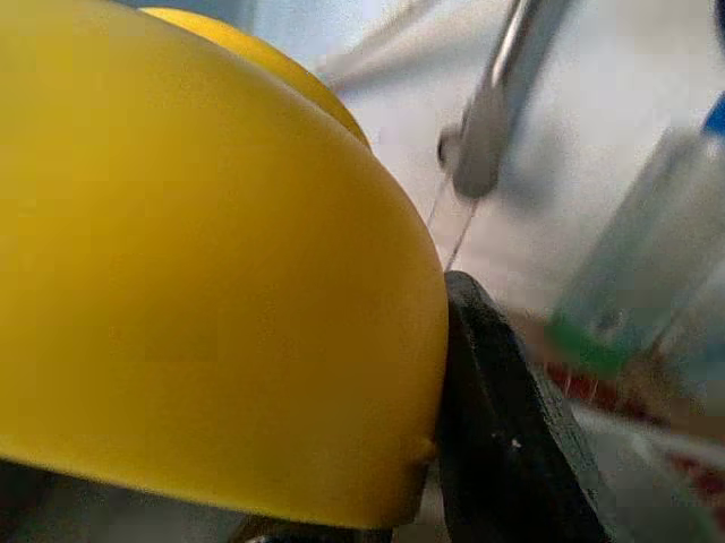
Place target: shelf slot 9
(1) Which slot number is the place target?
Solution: Slot 9
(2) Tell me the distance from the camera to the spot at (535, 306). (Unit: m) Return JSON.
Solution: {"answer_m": 0.351}
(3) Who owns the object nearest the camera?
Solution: The photo can't show who owns it, so I can't tell.
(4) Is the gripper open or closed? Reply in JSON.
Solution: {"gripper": "unclear"}
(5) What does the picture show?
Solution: A close-up of a smooth, rounded yellow object beside a dark gripper part, with a blurry metal tap-like fixture and a clear container with a green base behind.
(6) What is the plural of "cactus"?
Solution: Cacti or cactuses
